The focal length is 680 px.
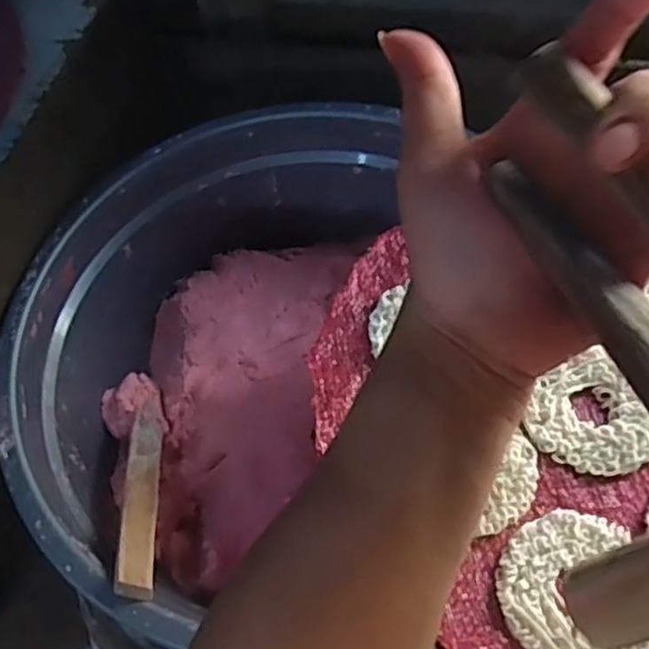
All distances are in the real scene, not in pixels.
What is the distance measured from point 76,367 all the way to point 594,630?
401mm

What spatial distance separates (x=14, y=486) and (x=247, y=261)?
0.29 meters

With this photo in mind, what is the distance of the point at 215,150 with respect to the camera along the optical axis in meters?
0.56

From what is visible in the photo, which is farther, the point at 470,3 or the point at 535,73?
the point at 470,3

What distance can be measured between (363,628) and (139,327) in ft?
1.42

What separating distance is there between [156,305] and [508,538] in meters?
0.38

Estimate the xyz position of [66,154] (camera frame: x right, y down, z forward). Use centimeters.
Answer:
(-19.4, -12.8, 50.8)

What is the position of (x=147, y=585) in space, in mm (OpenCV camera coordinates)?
(-97, 143, 365)

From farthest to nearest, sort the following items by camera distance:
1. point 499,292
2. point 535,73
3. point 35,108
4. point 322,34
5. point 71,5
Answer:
1. point 322,34
2. point 71,5
3. point 35,108
4. point 499,292
5. point 535,73

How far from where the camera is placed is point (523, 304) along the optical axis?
0.23m

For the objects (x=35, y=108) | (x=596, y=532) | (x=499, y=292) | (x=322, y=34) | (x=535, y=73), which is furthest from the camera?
(x=322, y=34)

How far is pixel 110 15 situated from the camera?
1.833 ft

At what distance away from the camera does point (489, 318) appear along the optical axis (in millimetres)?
235

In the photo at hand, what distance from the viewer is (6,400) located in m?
0.43

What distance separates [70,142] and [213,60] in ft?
0.68

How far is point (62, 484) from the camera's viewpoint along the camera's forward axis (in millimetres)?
443

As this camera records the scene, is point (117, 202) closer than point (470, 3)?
Yes

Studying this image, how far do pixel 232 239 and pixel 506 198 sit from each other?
1.424 feet

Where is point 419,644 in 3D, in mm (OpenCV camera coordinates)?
(33, 114, 239)

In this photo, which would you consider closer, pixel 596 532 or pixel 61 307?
pixel 596 532

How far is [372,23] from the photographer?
646 millimetres

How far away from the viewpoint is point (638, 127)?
19.3cm

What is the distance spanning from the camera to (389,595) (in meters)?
0.23
